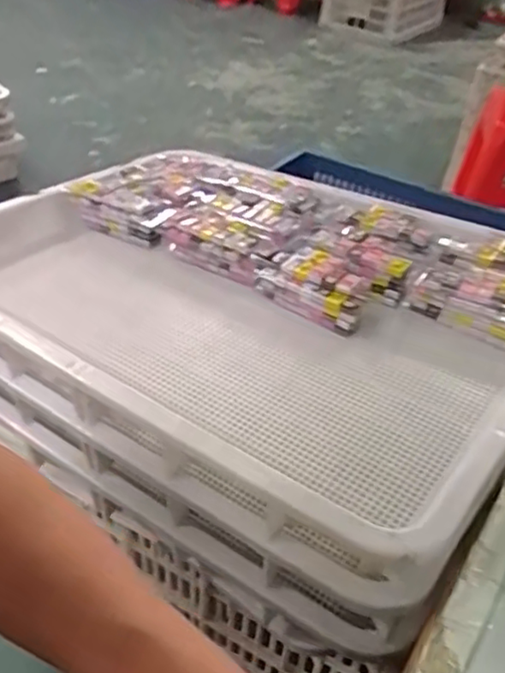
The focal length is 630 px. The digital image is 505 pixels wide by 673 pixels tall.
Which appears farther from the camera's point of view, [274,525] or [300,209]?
[300,209]

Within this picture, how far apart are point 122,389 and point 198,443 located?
0.277 ft

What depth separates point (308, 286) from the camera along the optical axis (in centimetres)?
65.6

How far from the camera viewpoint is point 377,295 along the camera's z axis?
0.70m

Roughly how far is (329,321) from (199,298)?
165 mm

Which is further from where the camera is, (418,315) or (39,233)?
(39,233)

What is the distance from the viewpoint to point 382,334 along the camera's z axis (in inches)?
24.69

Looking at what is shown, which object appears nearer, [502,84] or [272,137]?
[502,84]

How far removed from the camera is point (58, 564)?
0.909 ft

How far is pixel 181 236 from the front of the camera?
0.75 m

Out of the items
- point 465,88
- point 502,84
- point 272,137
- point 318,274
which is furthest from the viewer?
point 272,137

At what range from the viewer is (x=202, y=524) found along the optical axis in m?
0.55

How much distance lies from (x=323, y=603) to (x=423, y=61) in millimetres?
2341

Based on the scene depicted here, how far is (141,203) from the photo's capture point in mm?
793

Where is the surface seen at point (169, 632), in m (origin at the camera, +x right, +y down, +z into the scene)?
(-0.037, 0.131, 0.269)

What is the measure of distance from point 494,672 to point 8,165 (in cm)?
216.5

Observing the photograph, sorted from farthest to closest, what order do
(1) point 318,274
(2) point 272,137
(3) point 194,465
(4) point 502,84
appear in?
(2) point 272,137
(4) point 502,84
(1) point 318,274
(3) point 194,465

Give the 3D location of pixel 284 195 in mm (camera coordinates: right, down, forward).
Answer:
(40, -175, 822)

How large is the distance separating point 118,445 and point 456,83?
6.463 ft

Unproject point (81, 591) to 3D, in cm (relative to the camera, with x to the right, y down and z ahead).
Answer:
(-7.7, 11.4, 27.3)

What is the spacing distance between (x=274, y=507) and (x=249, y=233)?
0.37 meters

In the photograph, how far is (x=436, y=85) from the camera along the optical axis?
236.8 centimetres

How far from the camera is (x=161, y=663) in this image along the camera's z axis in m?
0.26
